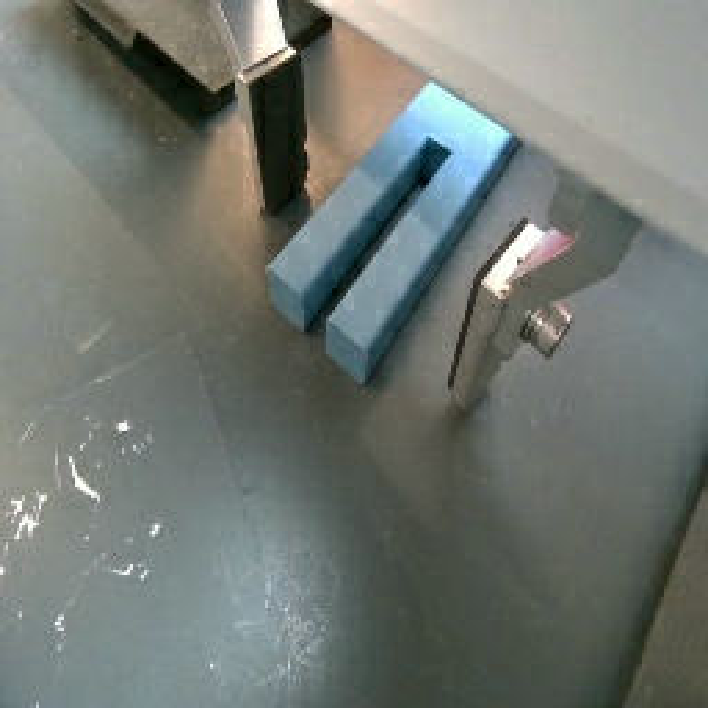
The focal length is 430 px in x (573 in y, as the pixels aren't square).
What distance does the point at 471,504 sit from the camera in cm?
12.4

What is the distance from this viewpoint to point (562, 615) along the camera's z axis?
11.2 cm

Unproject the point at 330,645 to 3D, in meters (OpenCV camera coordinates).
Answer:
(-0.004, 0.055, 0.108)

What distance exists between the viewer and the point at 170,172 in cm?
17.6

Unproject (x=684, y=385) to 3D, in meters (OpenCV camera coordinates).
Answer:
(0.113, 0.008, 0.142)

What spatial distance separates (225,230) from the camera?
0.537ft

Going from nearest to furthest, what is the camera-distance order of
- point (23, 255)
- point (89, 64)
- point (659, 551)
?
1. point (659, 551)
2. point (23, 255)
3. point (89, 64)

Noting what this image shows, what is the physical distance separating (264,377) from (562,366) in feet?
0.324

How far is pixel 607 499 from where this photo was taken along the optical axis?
12.5 centimetres

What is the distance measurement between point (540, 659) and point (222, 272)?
132 mm

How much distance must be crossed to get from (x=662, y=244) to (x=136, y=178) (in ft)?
0.690

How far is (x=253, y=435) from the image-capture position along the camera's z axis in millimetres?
130

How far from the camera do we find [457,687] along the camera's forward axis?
10.5cm

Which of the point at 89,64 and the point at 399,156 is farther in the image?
the point at 89,64

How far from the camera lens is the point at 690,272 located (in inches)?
6.39

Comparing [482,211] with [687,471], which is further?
[482,211]

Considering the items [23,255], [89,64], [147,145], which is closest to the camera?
[23,255]

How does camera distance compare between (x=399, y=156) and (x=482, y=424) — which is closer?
(x=482, y=424)

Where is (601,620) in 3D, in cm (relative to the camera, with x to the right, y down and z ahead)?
(6.7, 5.3, 11.2)

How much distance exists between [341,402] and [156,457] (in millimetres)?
56

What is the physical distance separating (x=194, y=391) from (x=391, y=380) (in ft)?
0.204

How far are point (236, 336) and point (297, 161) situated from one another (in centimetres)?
6.1

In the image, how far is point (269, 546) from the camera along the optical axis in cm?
11.7
